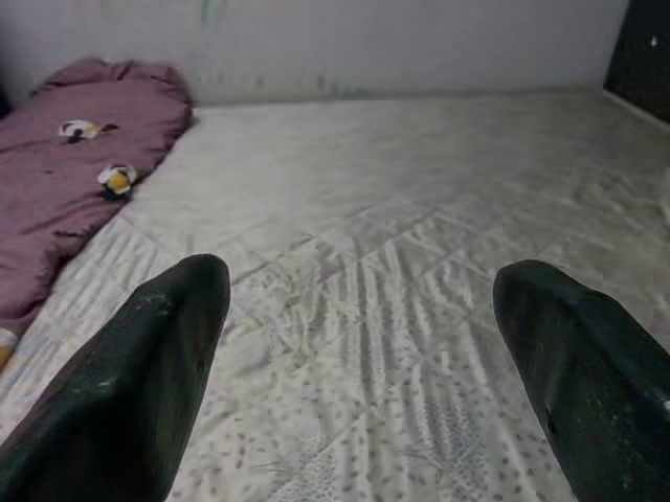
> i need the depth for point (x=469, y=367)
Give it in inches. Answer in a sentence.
The picture puts point (x=469, y=367) at a depth of 19.1in.
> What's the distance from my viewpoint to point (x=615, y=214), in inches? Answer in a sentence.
From where the picture was taken, point (x=615, y=214) is about 28.2in away.
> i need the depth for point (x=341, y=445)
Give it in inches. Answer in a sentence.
Seen from the camera, point (x=341, y=445) lies at a depth of 16.5in.
